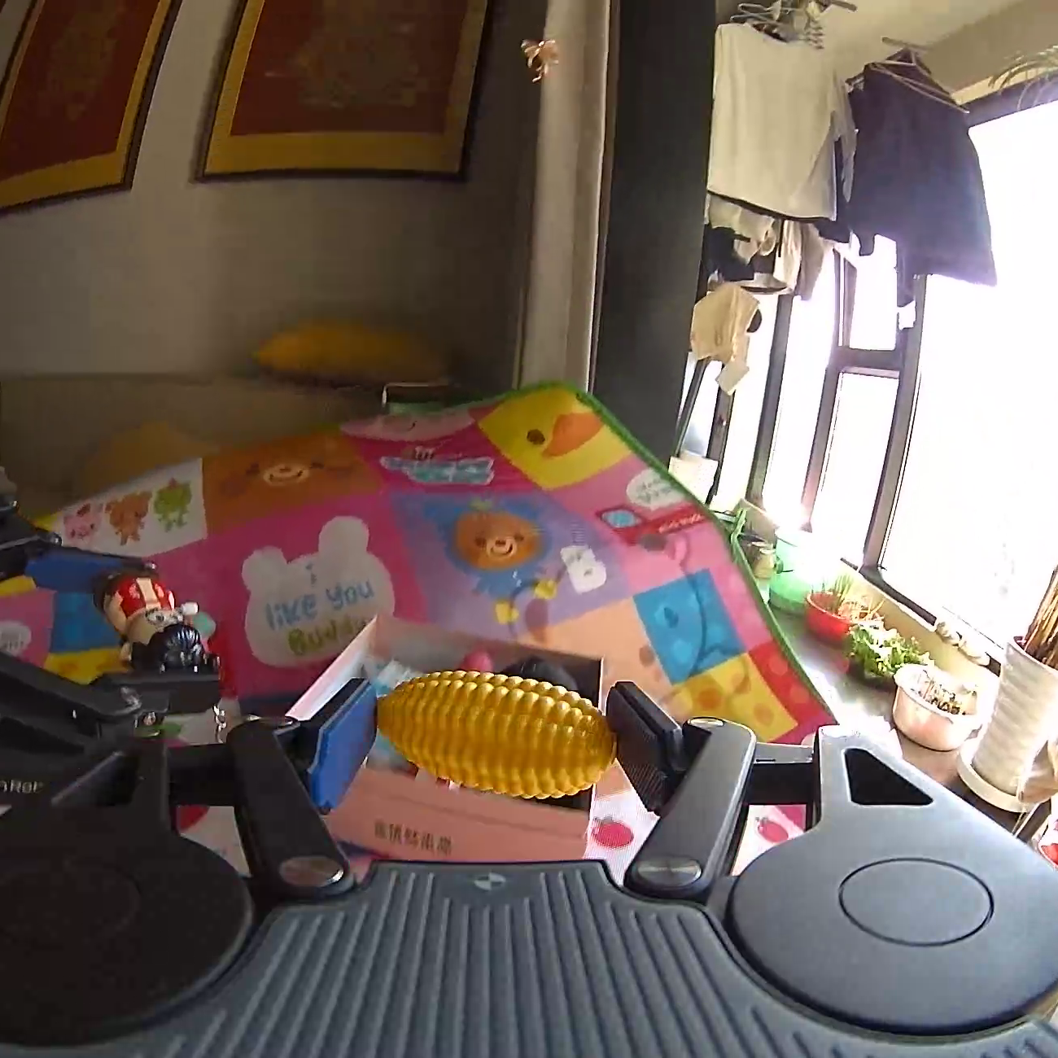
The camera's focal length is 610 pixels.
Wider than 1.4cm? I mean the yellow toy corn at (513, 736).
yes
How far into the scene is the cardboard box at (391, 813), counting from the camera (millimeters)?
329mm
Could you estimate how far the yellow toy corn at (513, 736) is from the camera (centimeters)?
11.5cm
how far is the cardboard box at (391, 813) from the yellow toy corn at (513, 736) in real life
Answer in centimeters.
25.2cm
